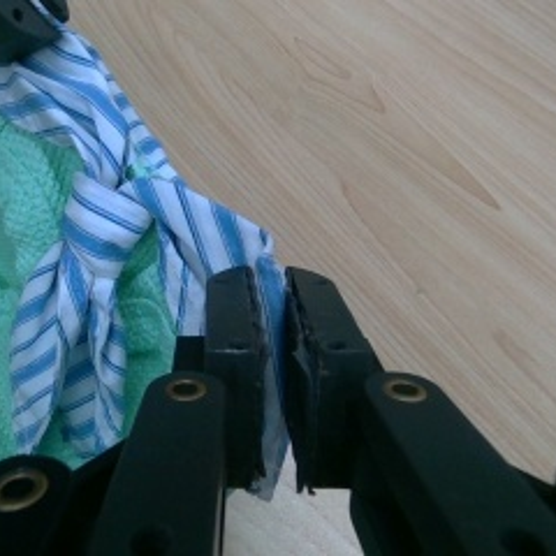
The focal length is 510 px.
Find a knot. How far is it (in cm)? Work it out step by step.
Position in the image: (107, 223)
Opposite edges: (66, 208), (131, 248)
Apparent size = sqrt((131 - 66)^2 + (248 - 208)^2) = 76 px
Real size: about 1.5 cm
Depth = focal length * real size / apparent size = 510 * 1.5 / 76 = 10.1 cm
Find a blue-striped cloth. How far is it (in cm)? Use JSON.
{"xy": [56, 93], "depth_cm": 12.4}
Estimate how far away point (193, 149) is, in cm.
22.8
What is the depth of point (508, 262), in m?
0.223
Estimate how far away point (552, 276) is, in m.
0.222
